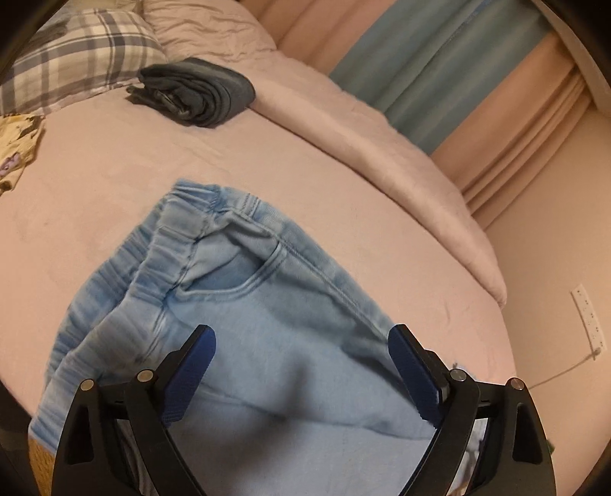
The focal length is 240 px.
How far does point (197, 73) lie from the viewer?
0.935ft

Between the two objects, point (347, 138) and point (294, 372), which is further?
point (347, 138)

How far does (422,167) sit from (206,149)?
943mm

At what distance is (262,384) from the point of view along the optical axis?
170mm

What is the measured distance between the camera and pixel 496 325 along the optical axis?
60.9 centimetres

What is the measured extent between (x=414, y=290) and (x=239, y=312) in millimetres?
331

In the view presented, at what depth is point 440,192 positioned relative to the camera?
0.813 metres

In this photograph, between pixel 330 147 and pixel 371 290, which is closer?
pixel 371 290

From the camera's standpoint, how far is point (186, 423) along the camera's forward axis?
4.87 inches

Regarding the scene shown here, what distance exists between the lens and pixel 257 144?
15.93 inches

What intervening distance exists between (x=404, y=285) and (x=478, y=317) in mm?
378

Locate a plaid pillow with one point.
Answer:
(76, 57)

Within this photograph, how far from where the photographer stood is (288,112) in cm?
49.4

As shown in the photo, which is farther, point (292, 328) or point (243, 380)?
point (292, 328)

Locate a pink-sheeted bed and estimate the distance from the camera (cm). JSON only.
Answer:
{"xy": [267, 164], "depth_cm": 38.0}

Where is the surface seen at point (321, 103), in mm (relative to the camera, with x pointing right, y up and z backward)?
(54, 474, -599)

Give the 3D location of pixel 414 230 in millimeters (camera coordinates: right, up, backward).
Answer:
(299, 80, -583)

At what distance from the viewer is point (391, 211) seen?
562mm

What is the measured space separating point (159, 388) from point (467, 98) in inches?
64.05
